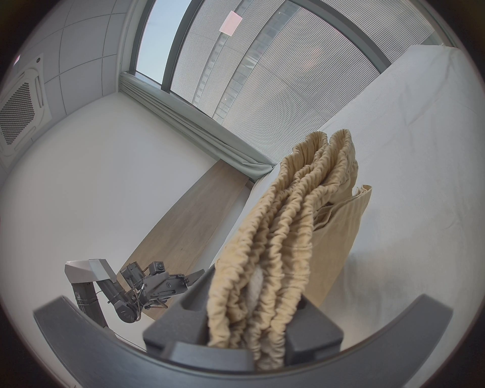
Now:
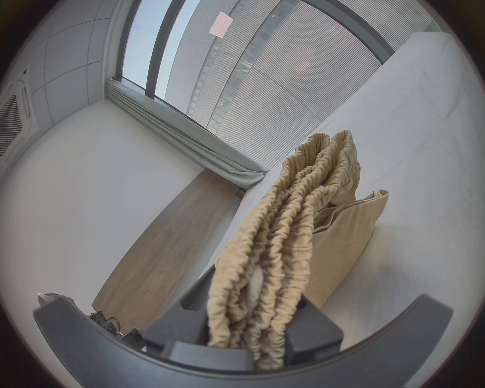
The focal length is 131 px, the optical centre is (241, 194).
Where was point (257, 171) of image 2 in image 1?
[266, 164]
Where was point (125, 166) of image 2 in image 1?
[144, 155]
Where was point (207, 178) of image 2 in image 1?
[221, 168]
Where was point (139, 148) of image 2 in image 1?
[156, 139]
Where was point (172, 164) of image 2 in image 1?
[188, 155]
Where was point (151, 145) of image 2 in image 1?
[167, 137]
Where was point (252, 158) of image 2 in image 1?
[261, 151]
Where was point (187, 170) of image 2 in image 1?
[202, 160]
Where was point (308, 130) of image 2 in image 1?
[313, 128]
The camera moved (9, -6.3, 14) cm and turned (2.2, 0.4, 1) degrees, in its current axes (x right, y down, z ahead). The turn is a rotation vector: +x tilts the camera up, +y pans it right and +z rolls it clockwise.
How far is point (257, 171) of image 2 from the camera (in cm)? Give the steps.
Same point in image 1: (266, 164)
Lens distortion: small
With the camera's turn undone = (266, 164) rotated by (-2.2, -0.4, -1) degrees = (264, 169)
Shift in x = 264 - 257 = 7 px, too small to triangulate
Estimated depth ≈ 113.0 cm
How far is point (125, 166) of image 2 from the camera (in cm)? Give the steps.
Same point in image 1: (144, 155)
Lens distortion: too large to triangulate
Estimated depth ≈ 90.4 cm
